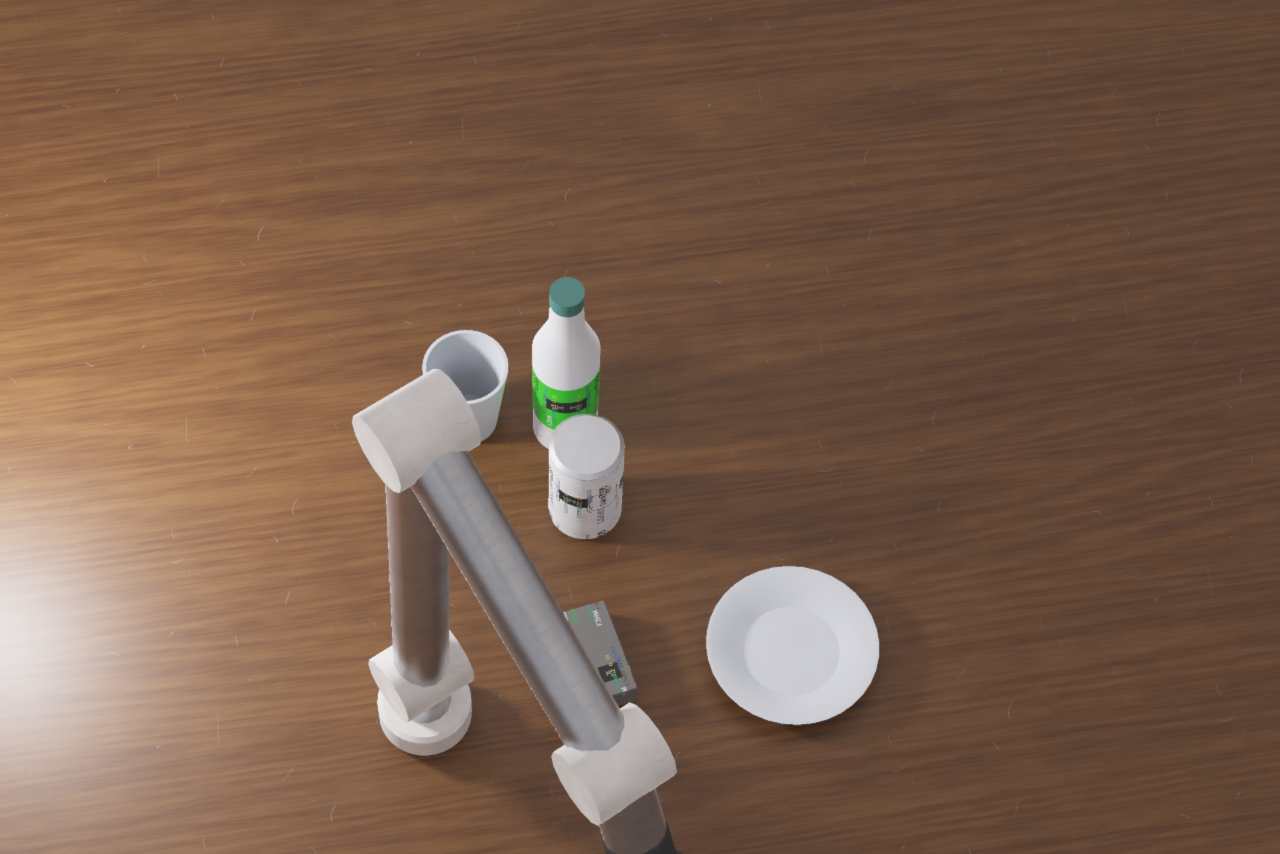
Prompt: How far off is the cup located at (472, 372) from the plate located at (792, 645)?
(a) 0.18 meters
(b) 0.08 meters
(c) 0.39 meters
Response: c

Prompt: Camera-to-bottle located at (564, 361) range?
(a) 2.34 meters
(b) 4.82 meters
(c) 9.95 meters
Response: a

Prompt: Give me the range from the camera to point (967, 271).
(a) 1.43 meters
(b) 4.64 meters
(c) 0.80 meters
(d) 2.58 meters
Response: d

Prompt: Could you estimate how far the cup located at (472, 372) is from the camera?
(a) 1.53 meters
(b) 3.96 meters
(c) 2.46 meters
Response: c

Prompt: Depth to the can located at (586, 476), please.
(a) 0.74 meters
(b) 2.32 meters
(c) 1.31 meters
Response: b

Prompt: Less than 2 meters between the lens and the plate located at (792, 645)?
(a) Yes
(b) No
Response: b

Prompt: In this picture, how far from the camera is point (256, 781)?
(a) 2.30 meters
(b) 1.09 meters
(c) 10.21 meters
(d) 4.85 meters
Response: a

